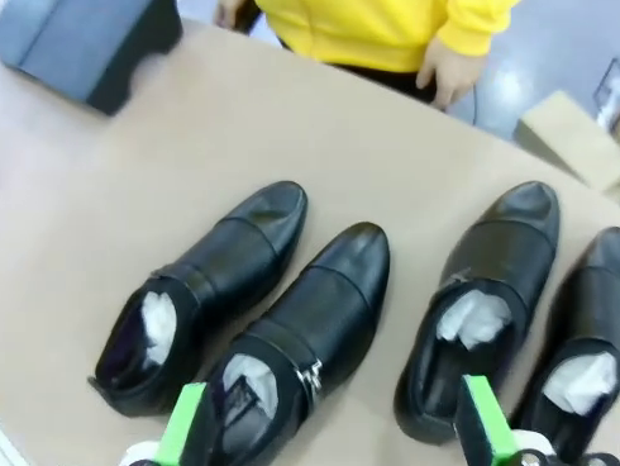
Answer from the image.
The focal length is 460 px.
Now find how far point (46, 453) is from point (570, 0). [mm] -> about 2389 millimeters
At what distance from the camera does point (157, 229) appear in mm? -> about 498 millimeters
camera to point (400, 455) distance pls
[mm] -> about 366 millimeters
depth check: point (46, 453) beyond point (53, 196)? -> no
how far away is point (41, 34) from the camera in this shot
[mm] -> about 596 millimeters
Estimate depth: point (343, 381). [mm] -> about 385 millimeters
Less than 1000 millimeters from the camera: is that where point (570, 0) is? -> no
